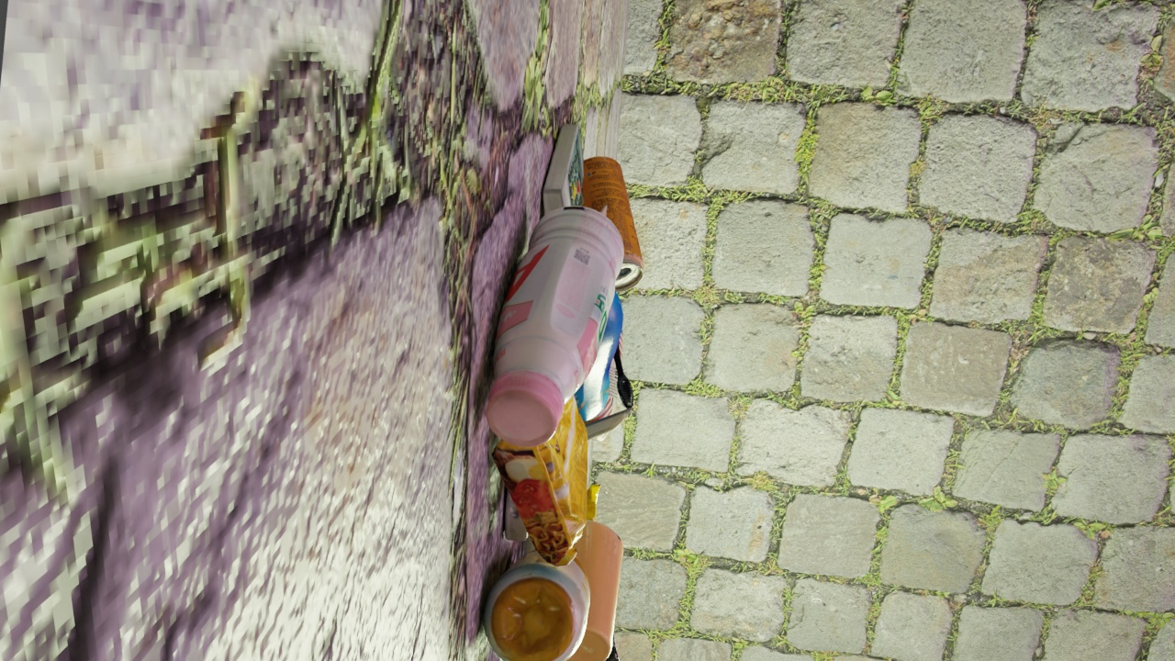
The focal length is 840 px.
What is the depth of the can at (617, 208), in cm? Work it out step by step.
Opposite edges: (595, 156), (626, 289)
Actual size: about 14.5 cm
Size in pixels = sqrt((626 - 595)^2 + (289 - 156)^2) = 137 px
Depth = focal length * actual size / size in pixels = 840 * 14.5 / 137 = 88.9 cm
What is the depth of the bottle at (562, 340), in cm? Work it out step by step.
Opposite edges: (585, 206), (515, 445)
Actual size: about 15.5 cm
Size in pixels = sqrt((585 - 515)^2 + (445 - 206)^2) = 249 px
Depth = focal length * actual size / size in pixels = 840 * 15.5 / 249 = 52.3 cm
